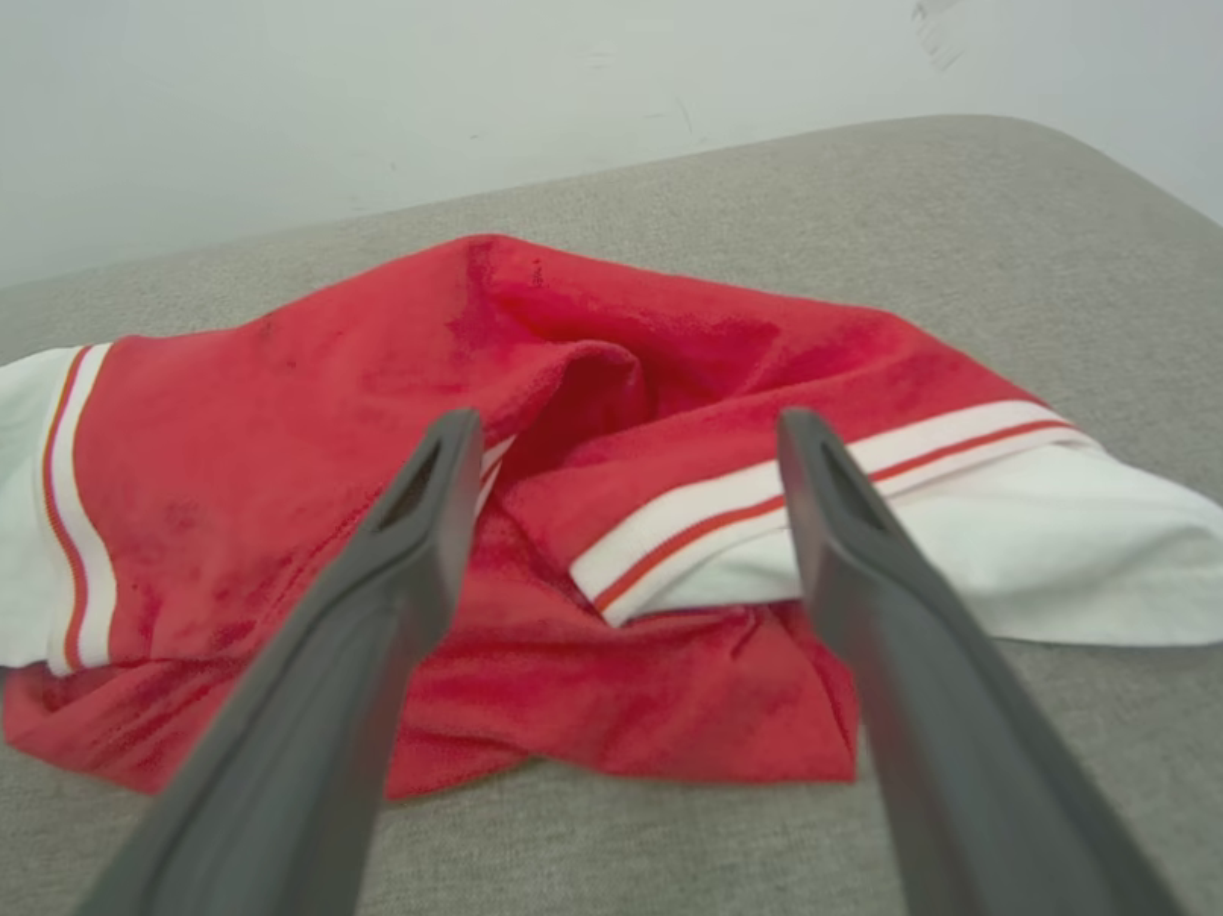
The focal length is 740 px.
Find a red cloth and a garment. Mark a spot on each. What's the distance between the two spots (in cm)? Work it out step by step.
Red cloth: pixel (635, 369), depth ≈ 20.6 cm
Garment: pixel (163, 467), depth ≈ 19.3 cm
Gap in the image plane ≈ 12.7 cm
Depth gap = 20.6 - 19.3 = 1.3 cm
Total distance = sqrt(gap in the image plane^2 + depth gap^2) = sqrt(12.7^2 + 1.3^2) = 12.8 cm
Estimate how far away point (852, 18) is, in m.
0.559
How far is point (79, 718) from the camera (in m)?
0.172
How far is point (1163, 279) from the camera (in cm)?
29.5
